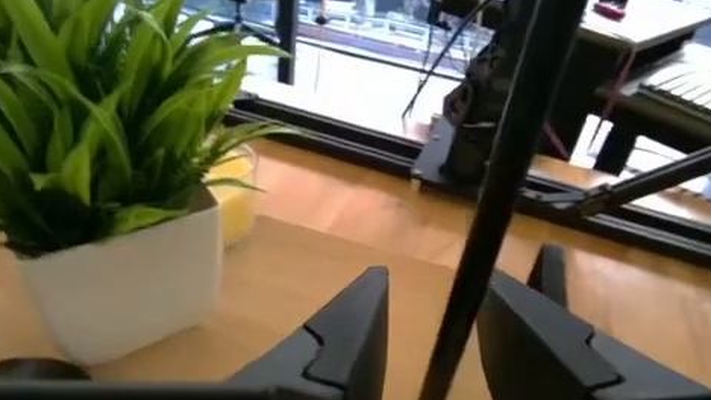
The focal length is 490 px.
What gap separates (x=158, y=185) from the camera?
0.17 meters

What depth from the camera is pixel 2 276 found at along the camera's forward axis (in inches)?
9.29

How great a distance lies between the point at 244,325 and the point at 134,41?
13.4 centimetres

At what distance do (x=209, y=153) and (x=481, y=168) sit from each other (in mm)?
464

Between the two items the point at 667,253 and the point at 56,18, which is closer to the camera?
the point at 56,18

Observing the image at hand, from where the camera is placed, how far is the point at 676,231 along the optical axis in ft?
1.90

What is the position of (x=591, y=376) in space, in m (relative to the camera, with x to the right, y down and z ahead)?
(0.029, 0.022, 0.059)

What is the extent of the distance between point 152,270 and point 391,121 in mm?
584

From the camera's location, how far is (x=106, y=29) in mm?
148

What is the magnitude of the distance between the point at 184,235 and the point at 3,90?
0.07 meters

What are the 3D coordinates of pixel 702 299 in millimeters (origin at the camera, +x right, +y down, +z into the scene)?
(375, 108, 504)

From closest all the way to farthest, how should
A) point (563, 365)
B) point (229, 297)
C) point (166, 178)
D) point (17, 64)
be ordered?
point (563, 365), point (17, 64), point (166, 178), point (229, 297)

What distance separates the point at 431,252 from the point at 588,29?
22.20 inches

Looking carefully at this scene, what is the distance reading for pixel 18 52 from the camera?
14.0 cm

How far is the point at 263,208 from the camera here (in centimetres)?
54.4

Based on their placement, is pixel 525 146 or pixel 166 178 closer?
pixel 525 146

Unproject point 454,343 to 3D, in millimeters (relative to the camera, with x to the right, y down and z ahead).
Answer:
(18, 26, 87)

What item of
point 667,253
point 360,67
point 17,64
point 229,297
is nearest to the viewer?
point 17,64

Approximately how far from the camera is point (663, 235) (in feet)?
1.84

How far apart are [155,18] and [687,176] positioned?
0.55 metres

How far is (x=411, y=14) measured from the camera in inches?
126.68

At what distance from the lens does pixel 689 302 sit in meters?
0.50

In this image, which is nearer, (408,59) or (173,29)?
(173,29)
